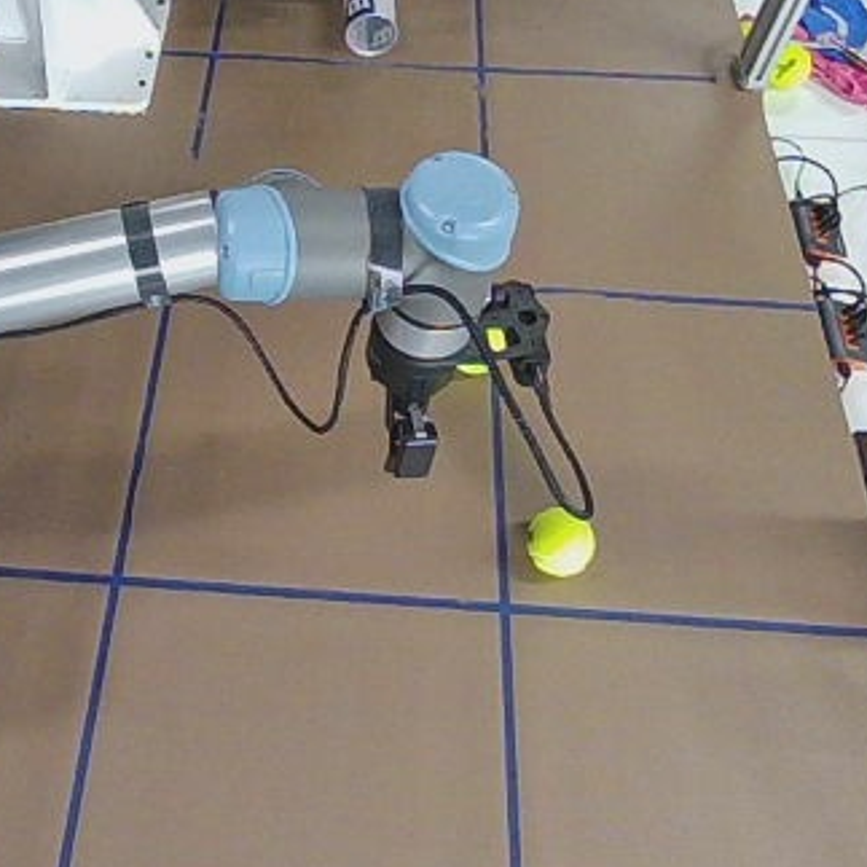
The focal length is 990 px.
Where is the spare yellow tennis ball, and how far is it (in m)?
(790, 65), 1.551 m
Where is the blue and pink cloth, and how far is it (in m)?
(841, 12), 1.677 m
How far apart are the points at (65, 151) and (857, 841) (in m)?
1.175
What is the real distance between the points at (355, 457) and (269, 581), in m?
0.167
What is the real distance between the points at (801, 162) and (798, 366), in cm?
45.1
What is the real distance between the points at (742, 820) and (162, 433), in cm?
67.9
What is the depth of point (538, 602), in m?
1.006
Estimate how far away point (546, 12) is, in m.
1.539
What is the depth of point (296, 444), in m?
1.109
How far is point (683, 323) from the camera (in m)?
1.206
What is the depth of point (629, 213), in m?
1.304
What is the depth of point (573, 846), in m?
0.884
